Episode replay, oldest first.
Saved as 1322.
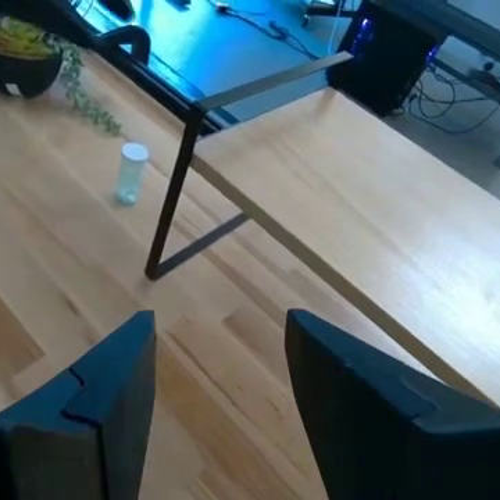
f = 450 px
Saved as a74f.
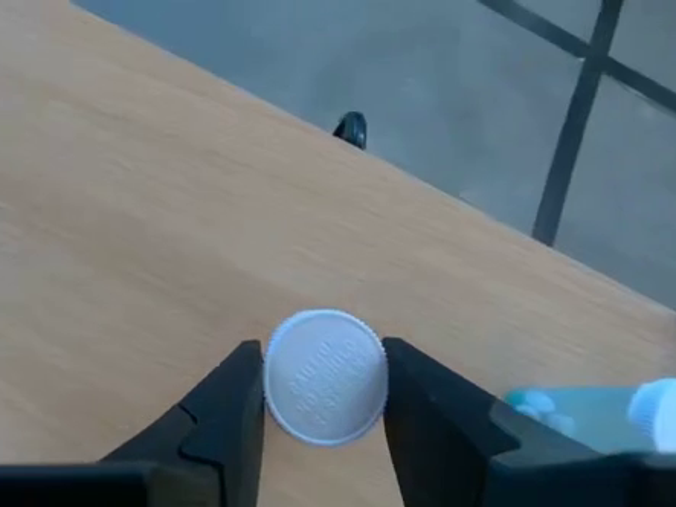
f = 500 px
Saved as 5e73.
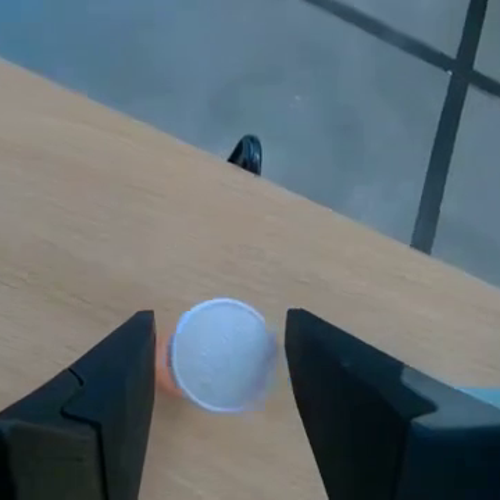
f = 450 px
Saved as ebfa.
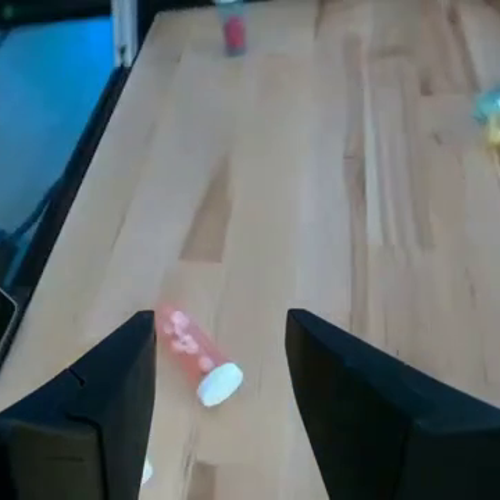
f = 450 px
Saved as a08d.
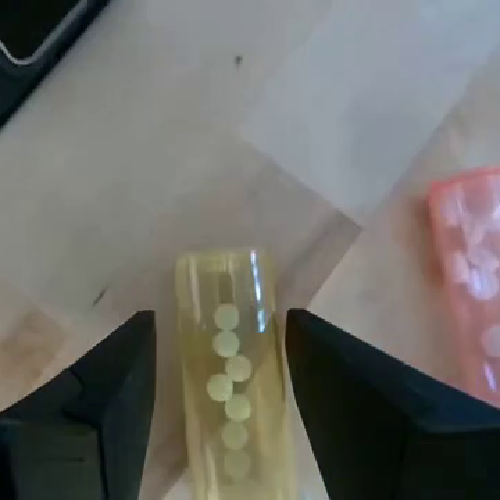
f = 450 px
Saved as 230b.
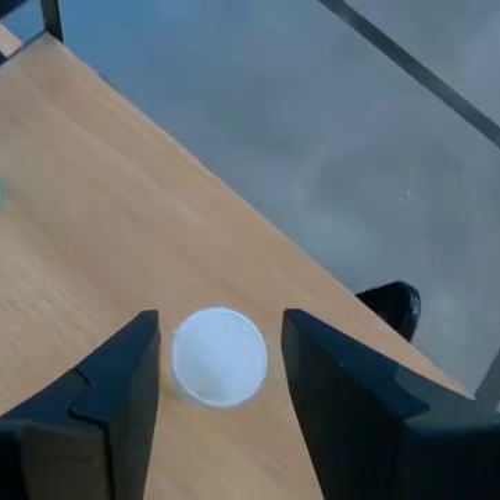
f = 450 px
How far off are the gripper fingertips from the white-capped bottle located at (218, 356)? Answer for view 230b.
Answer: 1.5 cm
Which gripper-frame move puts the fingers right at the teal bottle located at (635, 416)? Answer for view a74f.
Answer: right by 7.7 cm, down by 1.9 cm, forward by 0.5 cm
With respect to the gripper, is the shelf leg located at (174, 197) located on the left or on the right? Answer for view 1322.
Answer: left
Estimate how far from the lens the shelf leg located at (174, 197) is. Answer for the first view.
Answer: 33.7 cm
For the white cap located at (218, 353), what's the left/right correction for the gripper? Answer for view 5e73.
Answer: left by 0.3 cm
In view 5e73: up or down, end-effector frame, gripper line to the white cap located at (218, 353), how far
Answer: down by 0.3 cm
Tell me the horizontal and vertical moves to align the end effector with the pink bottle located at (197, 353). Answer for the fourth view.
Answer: left by 0.3 cm, down by 9.8 cm
